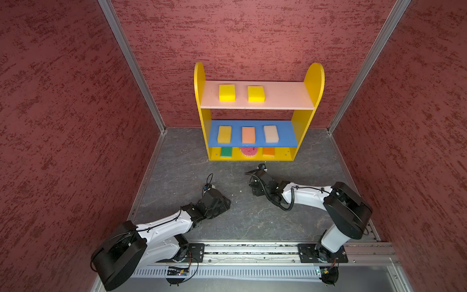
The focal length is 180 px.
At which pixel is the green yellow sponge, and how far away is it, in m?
(226, 151), 1.071 m
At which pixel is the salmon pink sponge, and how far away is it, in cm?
(248, 133), 98.3 cm
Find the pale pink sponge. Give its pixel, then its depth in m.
(271, 133), 0.991 m
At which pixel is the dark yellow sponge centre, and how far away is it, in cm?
(224, 135), 98.0 cm
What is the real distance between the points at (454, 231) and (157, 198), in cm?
115.3
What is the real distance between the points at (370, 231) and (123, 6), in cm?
149.4
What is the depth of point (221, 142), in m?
0.975
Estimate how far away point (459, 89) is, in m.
0.544
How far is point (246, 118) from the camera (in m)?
1.187
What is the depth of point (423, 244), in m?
0.643
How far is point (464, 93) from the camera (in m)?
0.532
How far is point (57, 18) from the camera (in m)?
0.543
